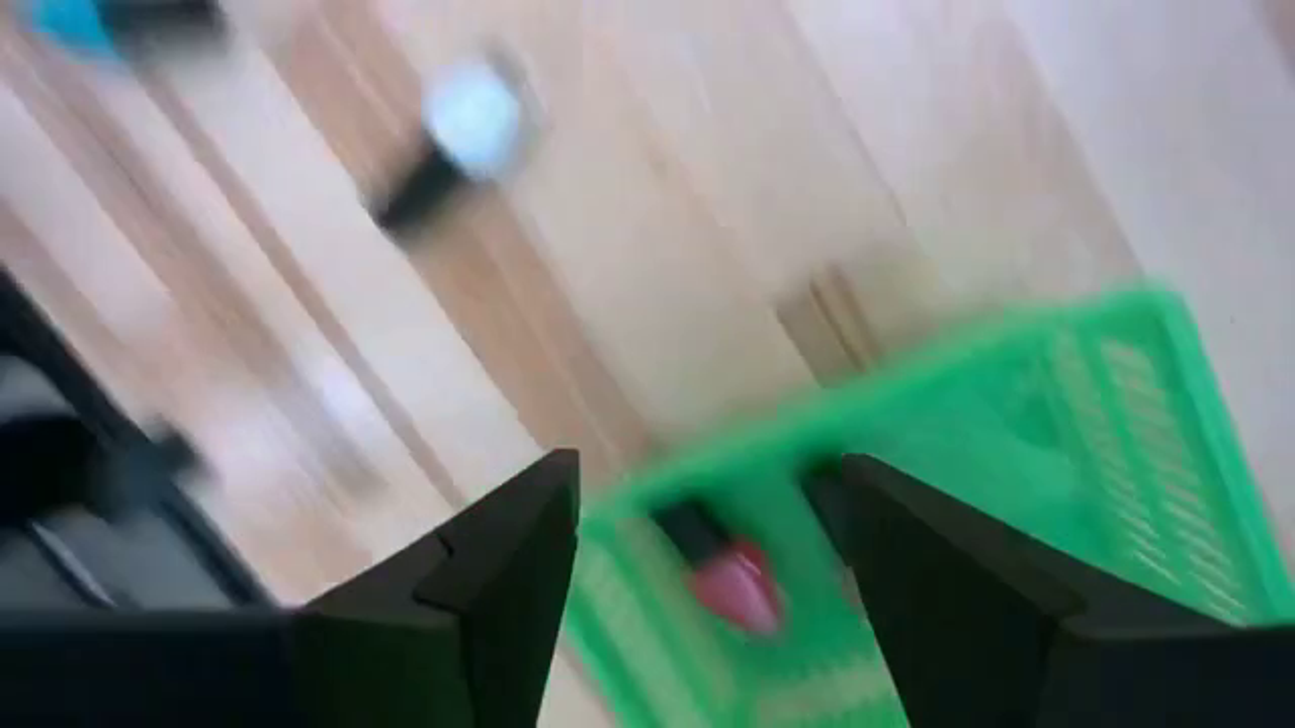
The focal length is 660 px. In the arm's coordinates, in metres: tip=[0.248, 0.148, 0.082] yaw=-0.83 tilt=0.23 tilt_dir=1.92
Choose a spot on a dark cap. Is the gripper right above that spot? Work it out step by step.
Dark cap: at (693, 532)
Going straight down, the gripper lands at: (753, 344)
Offset right in the image ≈ -0.016 m
Offset up in the image ≈ -0.060 m
Image right, in the arm's axes = (cos(yaw), sin(yaw)) = (cos(-0.83), sin(-0.83)) = (0.675, -0.738)
Image up, in the arm's axes = (-sin(yaw), cos(yaw)) = (0.738, 0.675)
Move = offset right · image right + offset up · image up = -0.016 · (0.675, -0.738) + (-0.060) · (0.738, 0.675) = (-0.055, -0.029) m
Target = tip + move = (0.248, 0.148) + (-0.055, -0.029) = (0.193, 0.119) m
Distance to move = √((-0.055)² + (-0.029)²) = 0.062 m
Lined up (within 0.02 m)? 0.062 ≥ 0.02, so no
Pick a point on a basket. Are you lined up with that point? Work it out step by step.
Basket: at (1053, 423)
Going straight down, the gripper lands at: (753, 344)
Offset right in the image ≈ 0.087 m
Offset up in the image ≈ -0.019 m
Image right, in the arm's axes = (cos(yaw), sin(yaw)) = (cos(-0.83), sin(-0.83)) = (0.675, -0.738)
Image up, in the arm's axes = (-sin(yaw), cos(yaw)) = (0.738, 0.675)
Move = offset right · image right + offset up · image up = 0.087 · (0.675, -0.738) + (-0.019) · (0.738, 0.675) = (0.045, -0.077) m
Target = tip + move = (0.248, 0.148) + (0.045, -0.077) = (0.293, 0.071) m
Distance to move = √(0.045² + (-0.077)²) = 0.089 m
Lined up (within 0.02 m)? 0.089 ≥ 0.02, so no
